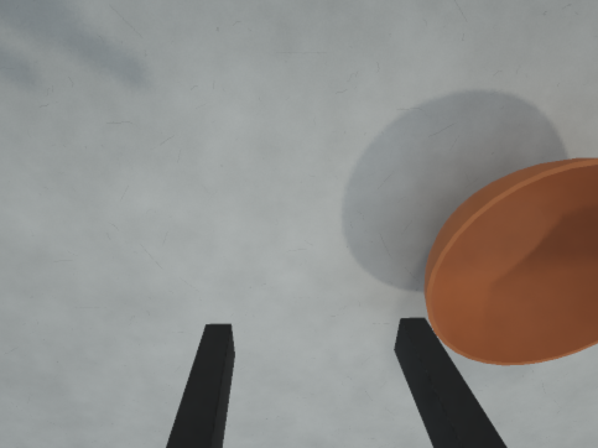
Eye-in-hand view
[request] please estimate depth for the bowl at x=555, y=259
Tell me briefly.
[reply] Close to 0.246 m.
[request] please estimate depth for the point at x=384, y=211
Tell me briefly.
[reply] Close to 0.232 m.
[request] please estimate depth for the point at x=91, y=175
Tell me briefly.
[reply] Close to 0.210 m.
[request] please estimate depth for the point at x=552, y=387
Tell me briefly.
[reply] Close to 0.331 m.
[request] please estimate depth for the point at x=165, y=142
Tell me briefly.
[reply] Close to 0.203 m.
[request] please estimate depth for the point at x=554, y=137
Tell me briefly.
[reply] Close to 0.213 m.
